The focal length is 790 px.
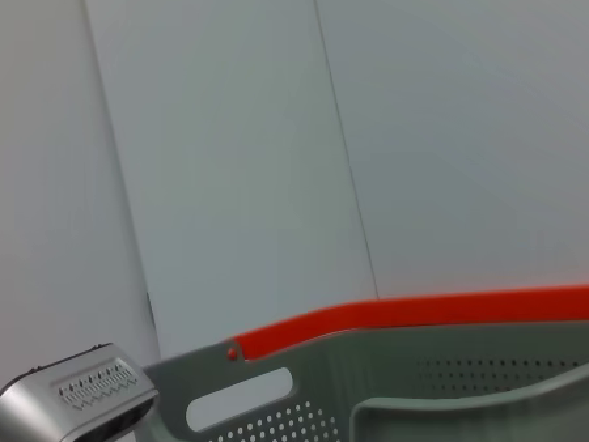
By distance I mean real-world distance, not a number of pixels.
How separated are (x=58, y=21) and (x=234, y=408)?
0.52m

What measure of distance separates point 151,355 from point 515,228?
0.56 metres

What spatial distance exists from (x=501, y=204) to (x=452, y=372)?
0.465ft

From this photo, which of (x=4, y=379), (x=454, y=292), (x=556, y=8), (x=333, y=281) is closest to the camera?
(x=556, y=8)

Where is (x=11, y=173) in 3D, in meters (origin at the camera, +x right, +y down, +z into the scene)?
(-0.334, -0.056, 0.930)

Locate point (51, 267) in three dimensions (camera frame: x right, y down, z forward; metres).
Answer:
(-0.292, 0.056, 0.951)

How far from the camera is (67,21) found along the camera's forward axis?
3.221 ft

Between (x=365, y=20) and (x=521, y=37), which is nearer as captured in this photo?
(x=521, y=37)

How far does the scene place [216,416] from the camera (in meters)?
0.96

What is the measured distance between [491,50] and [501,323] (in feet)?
0.68

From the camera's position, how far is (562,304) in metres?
0.57

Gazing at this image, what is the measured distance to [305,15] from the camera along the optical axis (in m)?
0.75

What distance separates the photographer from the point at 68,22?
0.98m

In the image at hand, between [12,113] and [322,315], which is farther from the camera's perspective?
[12,113]

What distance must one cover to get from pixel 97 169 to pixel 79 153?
0.098ft

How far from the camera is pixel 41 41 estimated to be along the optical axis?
0.96 meters

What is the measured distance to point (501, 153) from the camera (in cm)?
61.4

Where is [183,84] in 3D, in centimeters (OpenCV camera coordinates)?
(-12.6, -15.6, 89.7)

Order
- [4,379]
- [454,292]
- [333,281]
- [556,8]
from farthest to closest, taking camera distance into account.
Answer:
[4,379], [333,281], [454,292], [556,8]

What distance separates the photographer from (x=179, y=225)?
0.94 meters

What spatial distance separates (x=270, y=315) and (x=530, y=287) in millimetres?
322

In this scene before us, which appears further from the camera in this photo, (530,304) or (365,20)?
(365,20)

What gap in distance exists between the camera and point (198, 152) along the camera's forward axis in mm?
898
